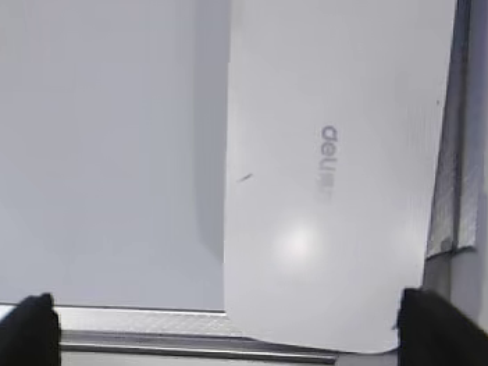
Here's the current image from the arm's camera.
Move the jaws to point at the eraser at pixel (339, 149): how far each way? A rough figure will do.
4 centimetres to the right, then 0 centimetres up.
Question for the scene: gripper goes 5 centimetres ahead in its facing direction — is the eraser at pixel (339, 149) still beyond it? Return a boolean.
True
